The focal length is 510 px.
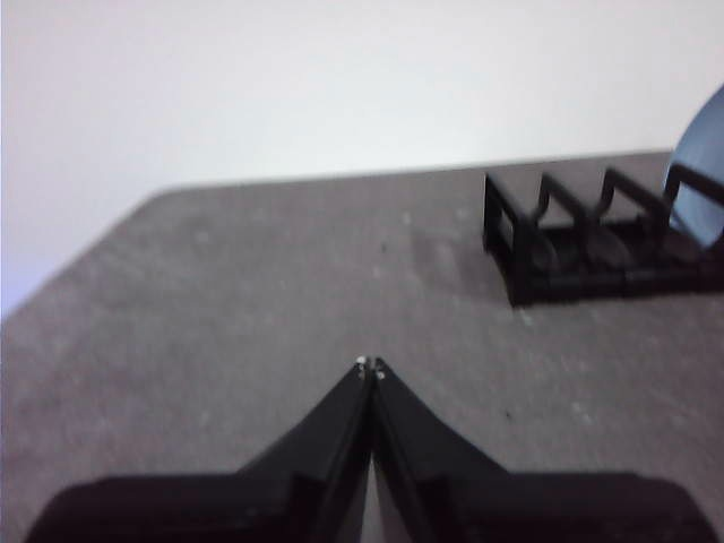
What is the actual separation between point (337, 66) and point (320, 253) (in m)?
0.311

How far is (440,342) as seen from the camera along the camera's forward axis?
0.372m

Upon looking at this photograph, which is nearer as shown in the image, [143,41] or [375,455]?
[375,455]

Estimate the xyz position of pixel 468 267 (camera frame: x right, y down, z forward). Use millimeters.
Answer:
(90, -4, 468)

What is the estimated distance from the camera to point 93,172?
74.6cm

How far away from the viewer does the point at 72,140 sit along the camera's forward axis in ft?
2.380

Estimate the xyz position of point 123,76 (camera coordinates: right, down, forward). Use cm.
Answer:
(-32.9, -26.2, 69.1)

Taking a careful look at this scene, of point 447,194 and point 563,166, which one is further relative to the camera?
point 563,166

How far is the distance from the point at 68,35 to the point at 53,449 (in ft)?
1.920

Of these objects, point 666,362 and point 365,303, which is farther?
point 365,303

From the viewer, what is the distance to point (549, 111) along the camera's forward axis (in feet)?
2.384

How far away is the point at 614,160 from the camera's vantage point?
72.8cm

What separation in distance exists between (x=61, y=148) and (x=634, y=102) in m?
0.808

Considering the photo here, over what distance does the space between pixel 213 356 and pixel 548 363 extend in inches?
9.24

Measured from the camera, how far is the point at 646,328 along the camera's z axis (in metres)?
0.371

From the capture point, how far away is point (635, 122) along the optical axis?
2.424ft

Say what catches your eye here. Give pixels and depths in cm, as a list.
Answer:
- light blue plate [706, 145]: 47.9 cm

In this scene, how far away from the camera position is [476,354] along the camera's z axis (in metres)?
0.357
